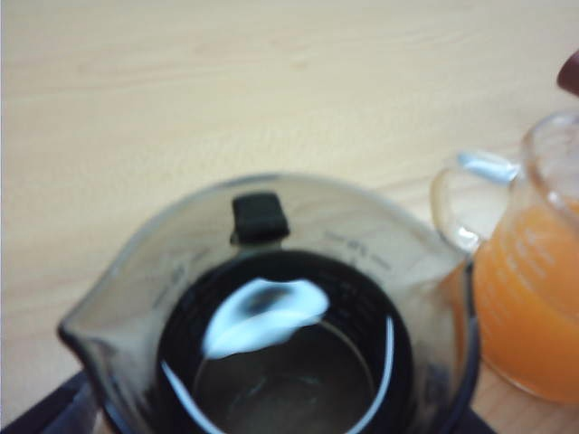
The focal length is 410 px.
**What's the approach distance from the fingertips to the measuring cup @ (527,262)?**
1.6 cm

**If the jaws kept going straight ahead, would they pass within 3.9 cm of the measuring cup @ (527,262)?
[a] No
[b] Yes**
a

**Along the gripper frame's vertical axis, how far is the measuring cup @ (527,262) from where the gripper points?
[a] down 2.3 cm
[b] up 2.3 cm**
b

